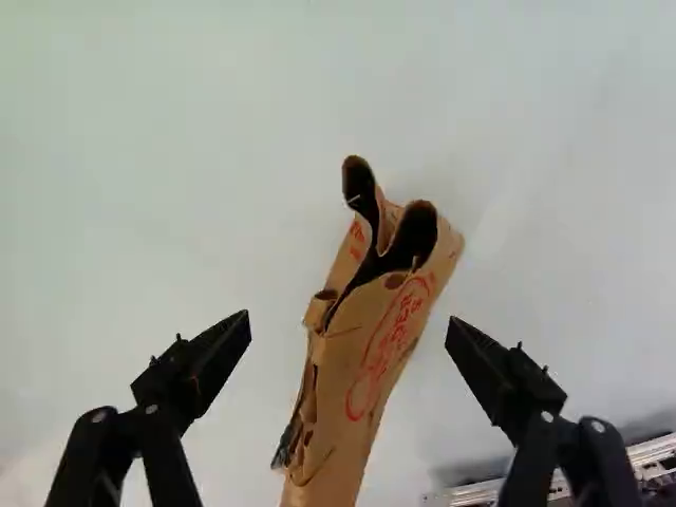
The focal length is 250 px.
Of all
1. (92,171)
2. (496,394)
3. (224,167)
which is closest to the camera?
(496,394)

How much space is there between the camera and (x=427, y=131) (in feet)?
1.424

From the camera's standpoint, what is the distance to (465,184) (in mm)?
438

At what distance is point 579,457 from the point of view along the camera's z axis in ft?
0.326

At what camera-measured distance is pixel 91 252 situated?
0.650 metres

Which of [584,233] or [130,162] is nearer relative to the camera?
[584,233]

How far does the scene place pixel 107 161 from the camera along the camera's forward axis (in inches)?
23.00

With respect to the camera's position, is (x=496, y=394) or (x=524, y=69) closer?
(x=496, y=394)

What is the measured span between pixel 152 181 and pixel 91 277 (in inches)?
13.69

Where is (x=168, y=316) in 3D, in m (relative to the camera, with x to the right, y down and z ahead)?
(-0.454, 0.133, 0.636)

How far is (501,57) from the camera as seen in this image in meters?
0.391

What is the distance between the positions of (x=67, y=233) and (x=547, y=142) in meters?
1.109

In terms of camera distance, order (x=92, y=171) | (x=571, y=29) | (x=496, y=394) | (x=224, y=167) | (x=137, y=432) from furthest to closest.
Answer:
1. (x=92, y=171)
2. (x=224, y=167)
3. (x=571, y=29)
4. (x=496, y=394)
5. (x=137, y=432)

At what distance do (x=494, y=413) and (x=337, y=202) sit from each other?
42.6 cm

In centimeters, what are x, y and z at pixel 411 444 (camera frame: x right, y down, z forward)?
(14.1, 39.9, 55.3)

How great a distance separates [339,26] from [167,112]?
0.391 meters

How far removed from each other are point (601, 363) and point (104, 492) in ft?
2.167

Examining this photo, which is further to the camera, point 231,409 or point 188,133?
point 231,409

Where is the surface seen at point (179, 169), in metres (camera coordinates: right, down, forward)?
(-0.368, -0.206, 0.548)

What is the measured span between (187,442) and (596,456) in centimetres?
95.3

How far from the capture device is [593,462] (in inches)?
3.47

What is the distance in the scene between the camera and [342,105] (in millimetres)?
454

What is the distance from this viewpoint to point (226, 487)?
72.0 centimetres
